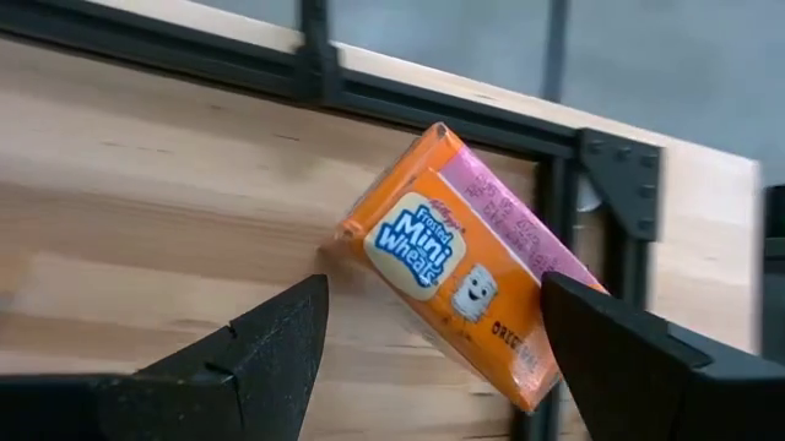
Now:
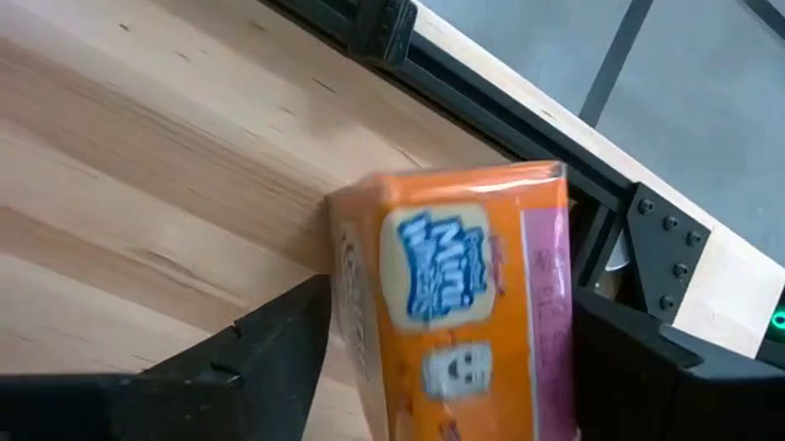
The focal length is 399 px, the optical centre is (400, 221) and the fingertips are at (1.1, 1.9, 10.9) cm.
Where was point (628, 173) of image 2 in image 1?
[572, 123]
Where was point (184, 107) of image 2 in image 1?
[176, 191]
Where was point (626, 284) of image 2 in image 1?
[609, 222]
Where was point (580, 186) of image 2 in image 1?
[534, 148]
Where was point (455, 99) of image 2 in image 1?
[401, 112]
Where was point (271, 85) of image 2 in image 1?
[243, 151]
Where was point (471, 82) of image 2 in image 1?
[409, 94]
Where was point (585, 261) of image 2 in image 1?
[560, 208]
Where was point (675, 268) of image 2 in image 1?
[642, 191]
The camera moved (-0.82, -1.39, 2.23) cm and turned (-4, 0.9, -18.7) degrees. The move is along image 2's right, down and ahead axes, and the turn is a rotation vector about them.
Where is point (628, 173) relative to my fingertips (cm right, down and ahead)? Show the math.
Match in image 1: (572, 123)
Lens distortion: small
With the camera's turn undone = (572, 123) rotated by (4, -0.9, 18.7) degrees = (594, 155)
Shift in x = 594 - 628 = -34 px
Pixels from centre = 594 - 400 = 194 px
Depth = (focal length * move right - pixels from centre * move ahead) / shift = (399 * (-0.82) - 194 * 2.23) / (-34) = (-327.18 - 432.62) / (-34) = -759.8 / (-34) = 22.3 cm
Right of the camera ≈ 12.9 cm
Down from the camera ≈ -2.7 cm
Offset = (right, down, depth) - fingertips = (12.9, -2.7, 22.3) - (1.1, 1.9, 10.9) = (11.8, -4.6, 11.4) cm
If I closed now, would that point be between the fingertips? no
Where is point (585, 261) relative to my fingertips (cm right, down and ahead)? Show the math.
Match in image 1: (560, 208)
Lens distortion: small
With the camera's turn undone = (560, 208) rotated by (4, -0.9, 18.7) degrees = (553, 231)
Shift in x = 553 - 585 = -32 px
Pixels from centre = 553 - 400 = 153 px
Depth = (focal length * move right - pixels from centre * move ahead) / shift = (399 * (-0.82) - 153 * 2.23) / (-32) = (-327.18 - 341.19) / (-32) = -668.37 / (-32) = 20.9 cm
Right of the camera = (x - centre x) * depth / focal length = (585 - 400) * 20.9 / 399 = 9.7 cm
Down from the camera = (y - centre y) * depth / focal length = (261 - 221) * 20.9 / 399 = 2.1 cm
Offset = (right, down, depth) - fingertips = (9.7, 2.1, 20.9) - (1.1, 1.9, 10.9) = (8.6, 0.2, 10.0) cm
If I closed now, would that point be between the fingertips? no
